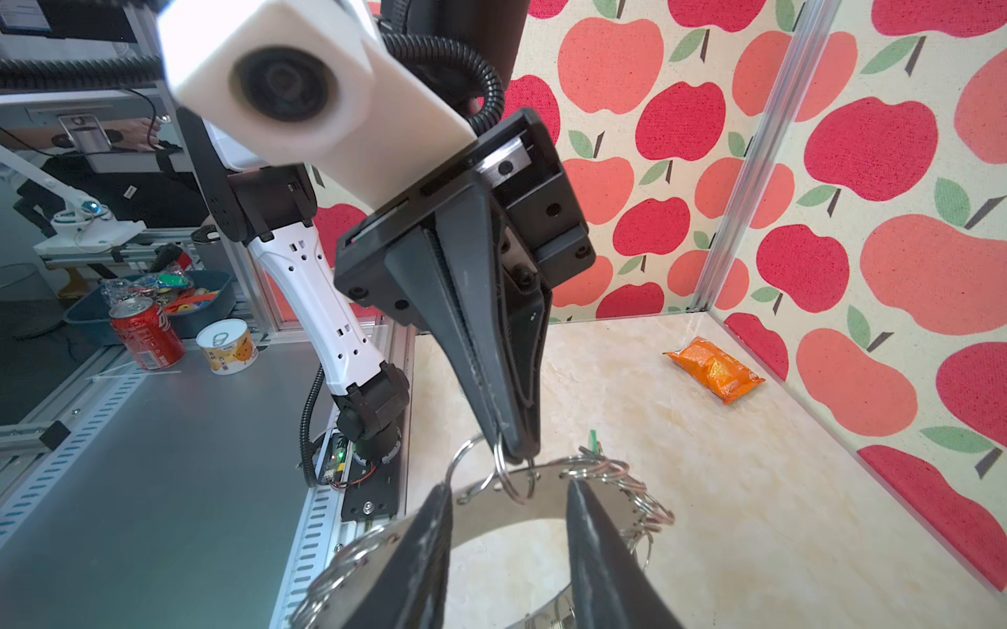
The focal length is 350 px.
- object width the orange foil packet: 2.9 inches
